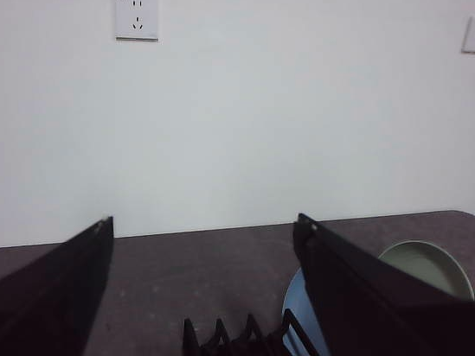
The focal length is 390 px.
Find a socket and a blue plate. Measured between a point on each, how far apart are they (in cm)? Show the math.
Socket: pixel (137, 15), depth ≈ 79.4 cm
Blue plate: pixel (297, 300), depth ≈ 66.8 cm
Gap in the image plane ≈ 60.2 cm
Depth gap = 79.4 − 66.8 = 12.6 cm
Total distance = √(gap in the image plane² + depth gap²) = √(60.2² + 12.6²) = 61.5 cm
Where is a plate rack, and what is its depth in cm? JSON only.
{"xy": [246, 337], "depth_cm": 63.3}
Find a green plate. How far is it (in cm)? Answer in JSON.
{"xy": [432, 265], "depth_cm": 66.4}
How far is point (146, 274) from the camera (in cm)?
81.7
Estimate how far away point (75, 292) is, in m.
0.099
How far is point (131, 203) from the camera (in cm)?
91.9
